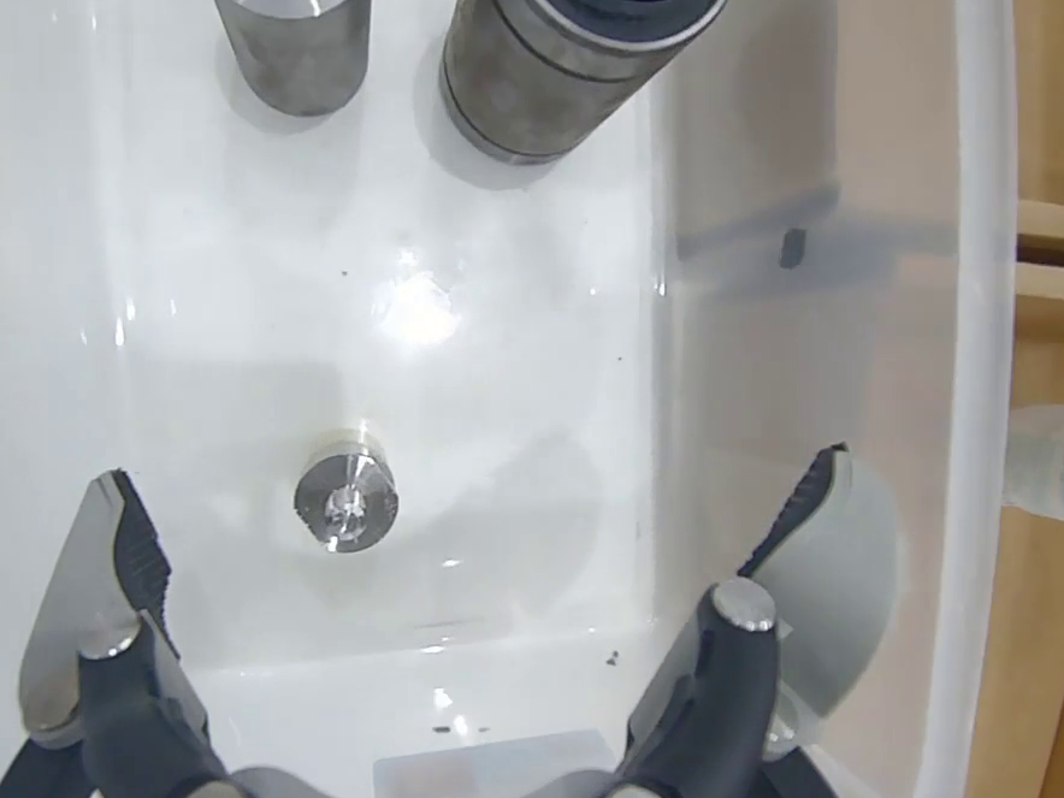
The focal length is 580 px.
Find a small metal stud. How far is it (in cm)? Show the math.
Location: (349, 502)
Opposite edges: (324, 452), (371, 546)
Apparent span = √((371 − 324)² + (546 − 452)²) = 105 px
Physical span ≈ 2.6 cm
Distance from the camera = focal length × physical span ÷ apparent span = 580 × 2.6 ÷ 105 = 14.4 cm
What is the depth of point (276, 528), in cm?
18.3
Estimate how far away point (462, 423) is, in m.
0.187
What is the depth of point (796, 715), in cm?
8.3
